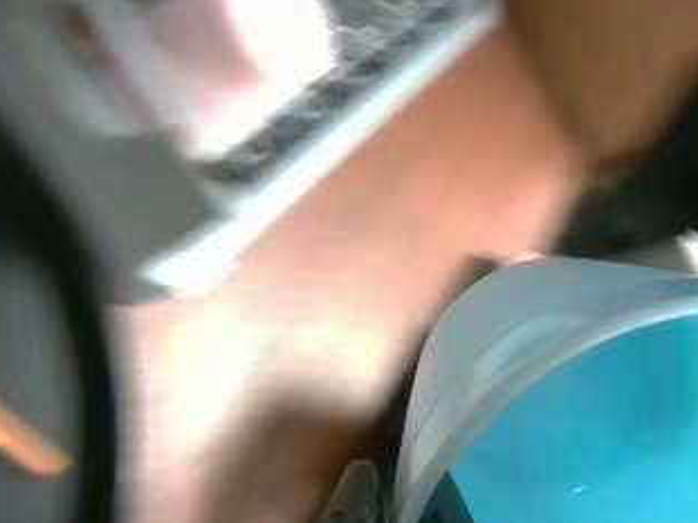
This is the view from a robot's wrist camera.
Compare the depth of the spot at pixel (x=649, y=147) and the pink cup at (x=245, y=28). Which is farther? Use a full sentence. Given the spot at pixel (x=649, y=147) and the pink cup at (x=245, y=28), the farther one from the lens is the pink cup at (x=245, y=28).
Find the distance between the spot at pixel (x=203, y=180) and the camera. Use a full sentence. The image puts the spot at pixel (x=203, y=180) at a depth of 30.8cm.
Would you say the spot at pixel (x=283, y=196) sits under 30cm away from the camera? no
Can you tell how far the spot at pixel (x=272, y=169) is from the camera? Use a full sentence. The distance from the camera to the spot at pixel (x=272, y=169) is 44.8cm.
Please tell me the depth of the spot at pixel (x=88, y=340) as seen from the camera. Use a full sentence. Relative to the camera, the spot at pixel (x=88, y=340) sits at a depth of 35.4cm.
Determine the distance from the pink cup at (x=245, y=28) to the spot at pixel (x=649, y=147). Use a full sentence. The real-world distance between the pink cup at (x=245, y=28) and the spot at pixel (x=649, y=147) is approximately 17.5cm.
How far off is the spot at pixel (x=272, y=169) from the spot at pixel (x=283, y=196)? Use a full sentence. The actual distance between the spot at pixel (x=283, y=196) and the spot at pixel (x=272, y=169) is close to 2.0cm.
